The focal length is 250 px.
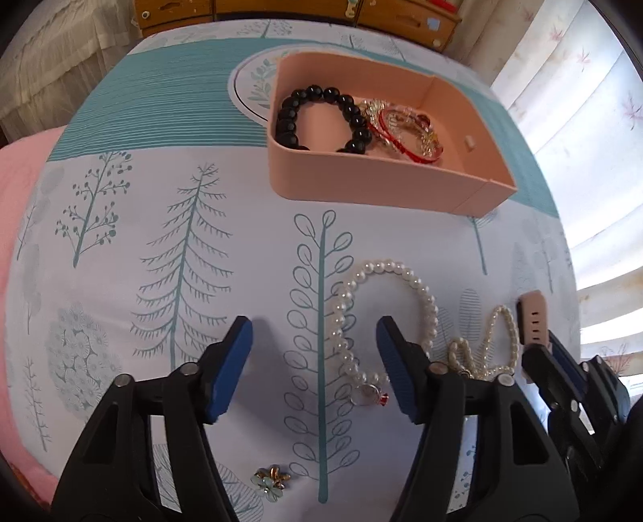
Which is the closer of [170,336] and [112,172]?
[170,336]

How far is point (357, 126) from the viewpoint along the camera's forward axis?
0.174 metres

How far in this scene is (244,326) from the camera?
0.352 feet

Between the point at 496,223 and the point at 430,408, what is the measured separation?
0.191 meters

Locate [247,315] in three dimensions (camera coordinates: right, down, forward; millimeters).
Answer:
(-38, 35, 130)

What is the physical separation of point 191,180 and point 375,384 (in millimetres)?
177

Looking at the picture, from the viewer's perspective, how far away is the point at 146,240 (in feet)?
0.440

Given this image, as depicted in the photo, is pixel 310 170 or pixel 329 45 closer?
pixel 310 170

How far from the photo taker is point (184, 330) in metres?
0.121

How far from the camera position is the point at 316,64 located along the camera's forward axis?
0.167 m

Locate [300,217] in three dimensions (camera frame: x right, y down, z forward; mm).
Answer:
(-9, -22, 154)

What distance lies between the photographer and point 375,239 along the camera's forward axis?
0.512ft

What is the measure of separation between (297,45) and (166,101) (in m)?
0.185

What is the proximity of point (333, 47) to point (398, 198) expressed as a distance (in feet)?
0.862

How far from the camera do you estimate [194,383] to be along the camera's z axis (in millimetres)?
68

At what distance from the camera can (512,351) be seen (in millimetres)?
142

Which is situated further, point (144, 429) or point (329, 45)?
point (329, 45)
